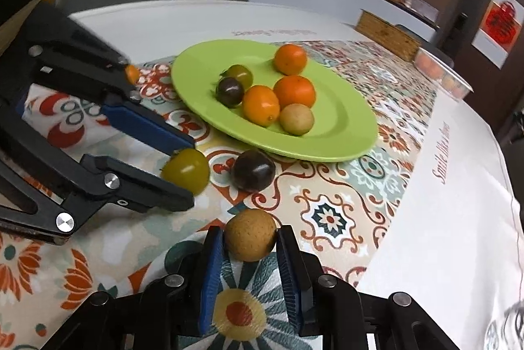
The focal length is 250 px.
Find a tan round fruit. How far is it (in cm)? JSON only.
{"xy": [250, 233], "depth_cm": 11.8}
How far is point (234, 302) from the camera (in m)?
0.117
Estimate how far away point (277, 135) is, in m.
0.197
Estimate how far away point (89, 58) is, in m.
0.111
